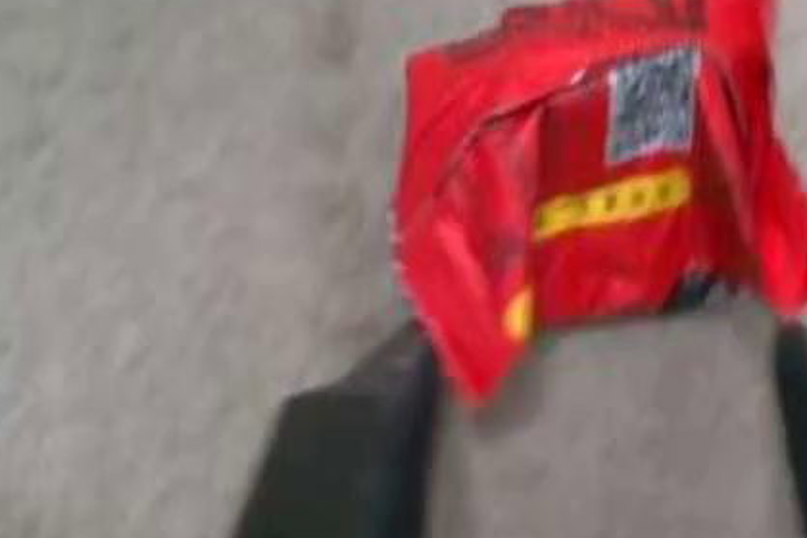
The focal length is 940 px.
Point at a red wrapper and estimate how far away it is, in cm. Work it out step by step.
Pixel: (598, 164)
Edges: (394, 222), (785, 153)
Size in the image = √((785 − 394)² + (222 − 153)²) = 397 px
True size ≈ 5.2 cm
Depth = focal length × true size / size in the image = 940 × 5.2 / 397 = 12.3 cm
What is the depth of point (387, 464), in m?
0.099
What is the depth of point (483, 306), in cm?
11.8
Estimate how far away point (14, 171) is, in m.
0.131
